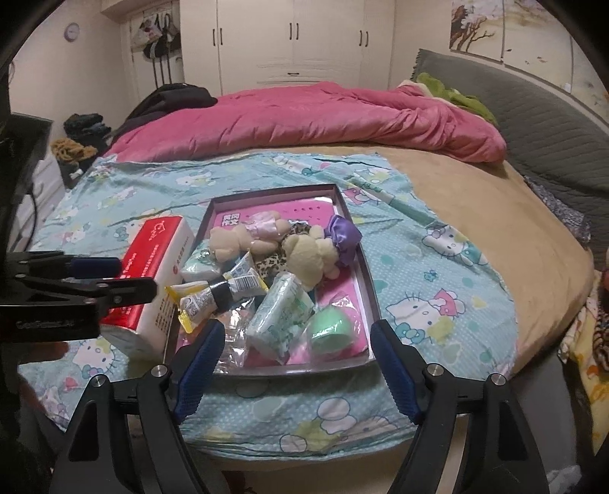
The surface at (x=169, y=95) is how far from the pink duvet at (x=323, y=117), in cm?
About 85.9cm, straight-line.
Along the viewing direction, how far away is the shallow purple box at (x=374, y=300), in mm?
The shallow purple box at (x=374, y=300) sits about 232mm away.
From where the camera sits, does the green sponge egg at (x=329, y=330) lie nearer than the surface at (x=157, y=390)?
no
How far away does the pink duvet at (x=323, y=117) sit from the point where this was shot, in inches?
Around 23.7in.
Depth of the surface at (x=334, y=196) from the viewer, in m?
It's roughly 0.395m from the lens.
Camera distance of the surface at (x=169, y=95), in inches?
Looks like 32.5in.
